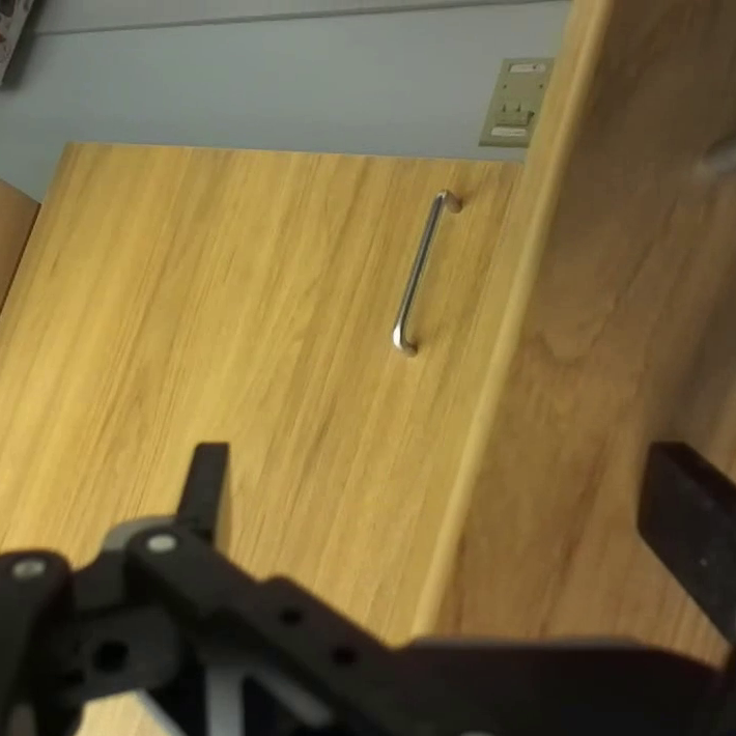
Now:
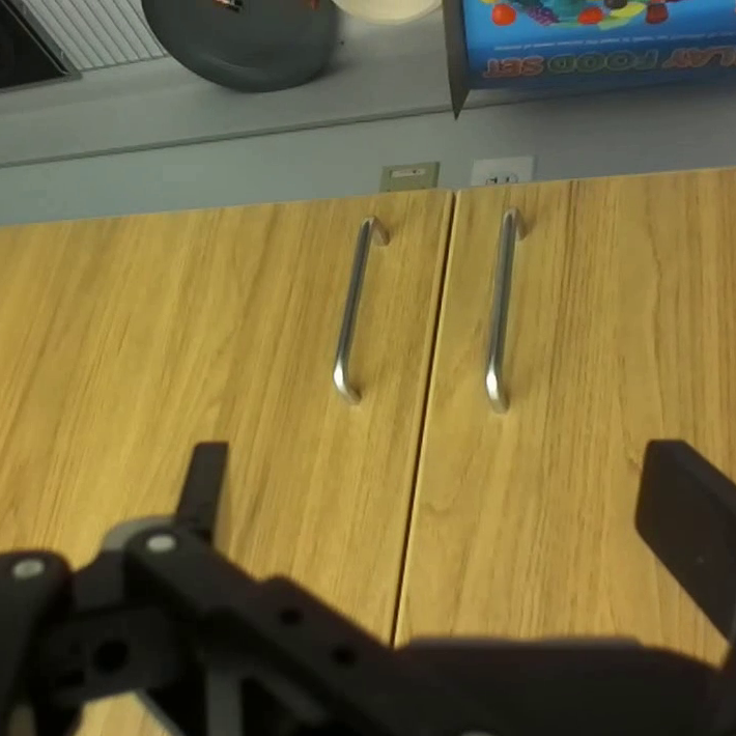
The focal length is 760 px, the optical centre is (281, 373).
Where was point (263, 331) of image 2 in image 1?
[344, 279]
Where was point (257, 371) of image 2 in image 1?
[335, 315]
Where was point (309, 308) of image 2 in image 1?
[384, 263]
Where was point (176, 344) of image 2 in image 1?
[272, 280]
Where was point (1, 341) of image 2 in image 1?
[130, 256]
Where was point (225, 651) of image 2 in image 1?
on the gripper
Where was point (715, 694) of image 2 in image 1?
on the gripper
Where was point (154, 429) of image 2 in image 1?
[249, 353]
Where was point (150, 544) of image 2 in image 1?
on the gripper
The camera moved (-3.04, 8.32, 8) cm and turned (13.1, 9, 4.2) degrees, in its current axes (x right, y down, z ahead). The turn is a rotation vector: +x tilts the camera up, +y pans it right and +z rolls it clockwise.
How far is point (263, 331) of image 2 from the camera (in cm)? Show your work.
Same point in image 1: (344, 279)
Lens distortion: small
With the camera's turn undone = (344, 279) rotated by (-13.1, -9, -4.2) degrees = (223, 454)
Disparity in y = 454 − 331 = 123 px
Pixels from centre = 454 − 373 = 81 px
Depth = (focal length × move down − pixels from centre × move ahead) / disparity = (760 × 8.32 − 81 × 8) / 123 = (6323.2 − 648) / 123 = 5675.2 / 123 = 46.1 cm
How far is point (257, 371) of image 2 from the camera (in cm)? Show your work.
Same point in image 1: (335, 315)
Lens distortion: small
With the camera's turn undone = (335, 315) rotated by (-13.1, -9, -4.2) degrees = (217, 491)
Disparity in y = 491 − 371 = 120 px
Pixels from centre = 491 − 373 = 118 px
Depth = (focal length × move down − pixels from centre × move ahead) / disparity = (760 × 8.32 − 118 × 8) / 120 = (6323.2 − 944) / 120 = 5379.2 / 120 = 44.8 cm
